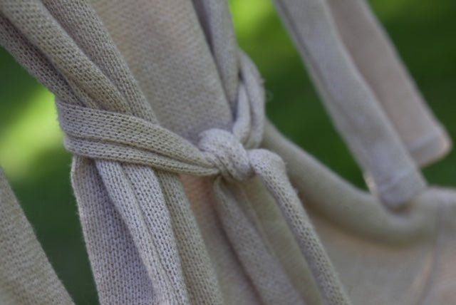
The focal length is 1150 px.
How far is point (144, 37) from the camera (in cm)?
53.8
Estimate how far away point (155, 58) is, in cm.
54.0
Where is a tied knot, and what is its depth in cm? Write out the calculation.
Position in the image: (226, 154)
Endpoints: (203, 131), (249, 177)
Apparent size = √((249 - 203)² + (177 - 131)²) = 65 px
Actual size ≈ 3.0 cm
Depth = focal length · actual size / apparent size = 1150 · 3.0 / 65 = 53.1 cm
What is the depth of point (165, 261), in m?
0.489
